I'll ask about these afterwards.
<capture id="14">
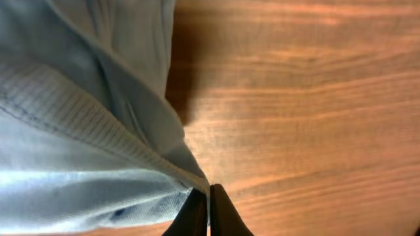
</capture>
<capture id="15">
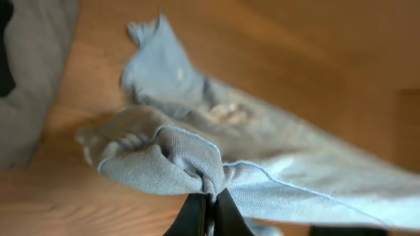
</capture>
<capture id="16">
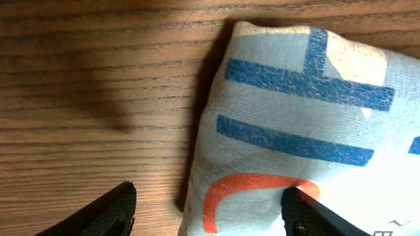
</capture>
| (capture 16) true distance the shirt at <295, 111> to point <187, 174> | 8 cm |
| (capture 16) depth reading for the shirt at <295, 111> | 8 cm |
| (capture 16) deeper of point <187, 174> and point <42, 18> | Point <187, 174> |
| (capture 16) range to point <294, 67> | 8 cm |
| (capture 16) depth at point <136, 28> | 8 cm |
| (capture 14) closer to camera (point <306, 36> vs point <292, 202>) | Point <306, 36> |
